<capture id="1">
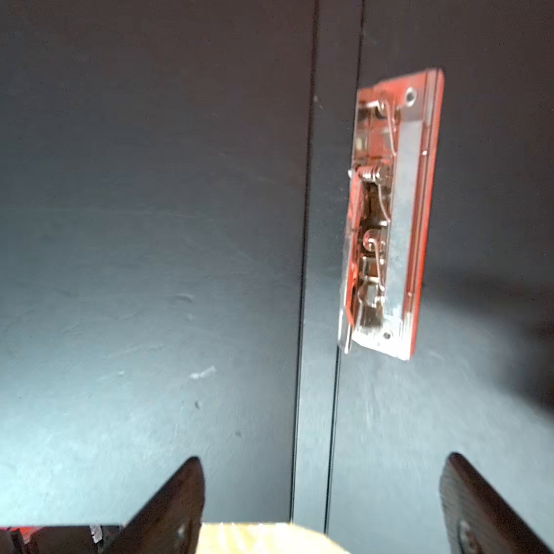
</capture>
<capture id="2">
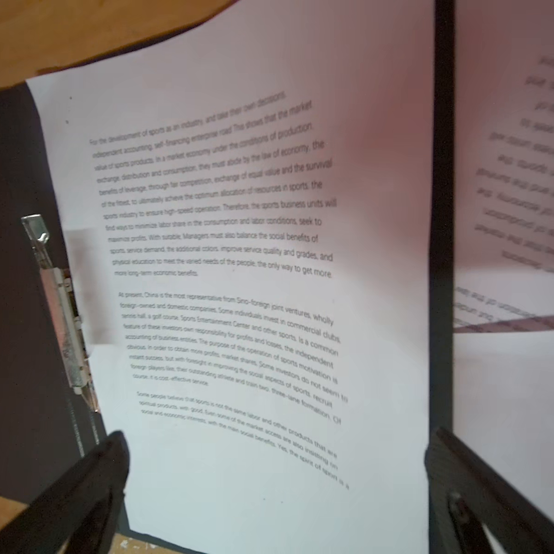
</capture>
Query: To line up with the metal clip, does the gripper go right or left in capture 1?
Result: Right.
